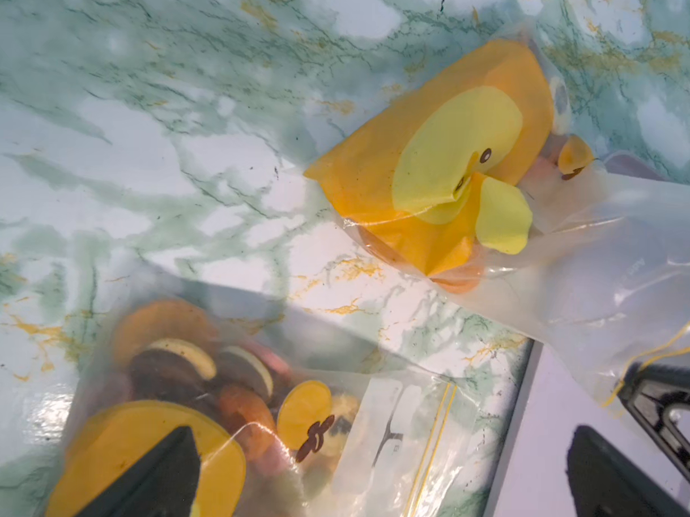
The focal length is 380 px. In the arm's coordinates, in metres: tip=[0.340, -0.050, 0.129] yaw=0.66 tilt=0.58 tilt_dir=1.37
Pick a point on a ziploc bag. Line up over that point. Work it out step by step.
Ziploc bag: at (332, 453)
Where the gripper would land: (274, 312)
Gap right in the image ≈ 0.020 m
Gap up in the image ≈ -0.064 m
Image right, in the arm's axes = (cos(yaw), sin(yaw)) = (cos(0.66), sin(0.66)) = (0.790, 0.613)
Image up, in the arm's axes = (-sin(yaw), cos(yaw)) = (-0.613, 0.790)
Move = gap right * image right + gap up * image up = 0.020 * (0.790, 0.613) + (-0.064) * (-0.613, 0.790) = (0.055, -0.038) m
Goal = tip + move = (0.340, -0.050) + (0.055, -0.038) = (0.395, -0.088) m
Distance to move = sqrt(0.055^2 + (-0.038)^2) = 0.067 m
Lined up before the move (within 0.02 m)? 0.067 >= 0.02, so no
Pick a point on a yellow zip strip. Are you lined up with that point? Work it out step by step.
Yellow zip strip: at (411, 498)
Where the gripper would land: (274, 312)
Gap right in the image ≈ 0.083 m
Gap up in the image ≈ -0.128 m
Image right, in the arm's axes = (cos(yaw), sin(yaw)) = (cos(0.66), sin(0.66)) = (0.790, 0.613)
Image up, in the arm's axes = (-sin(yaw), cos(yaw)) = (-0.613, 0.790)
Move = gap right * image right + gap up * image up = 0.083 * (0.790, 0.613) + (-0.128) * (-0.613, 0.790) = (0.144, -0.050) m
Goal = tip + move = (0.340, -0.050) + (0.144, -0.050) = (0.484, -0.100) m
Distance to move = sqrt(0.144^2 + (-0.050)^2) = 0.152 m
Lined up (within 0.02 m)? 0.152 >= 0.02, so no
